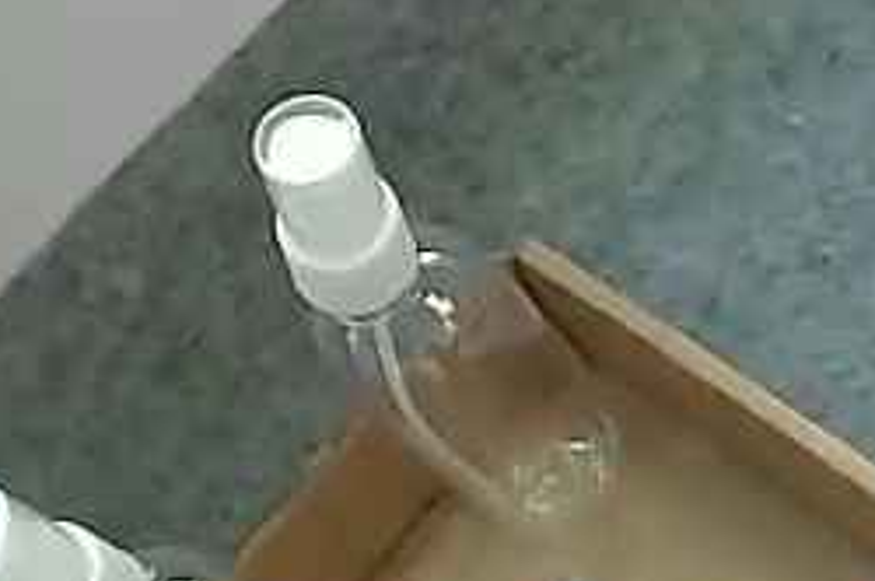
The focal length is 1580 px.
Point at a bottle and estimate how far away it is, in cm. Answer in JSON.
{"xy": [428, 320], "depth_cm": 30.0}
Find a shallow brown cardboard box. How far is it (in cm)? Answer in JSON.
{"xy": [761, 533], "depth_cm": 35.7}
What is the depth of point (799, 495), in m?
0.351
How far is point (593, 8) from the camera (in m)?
0.439
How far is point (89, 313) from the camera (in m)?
0.453
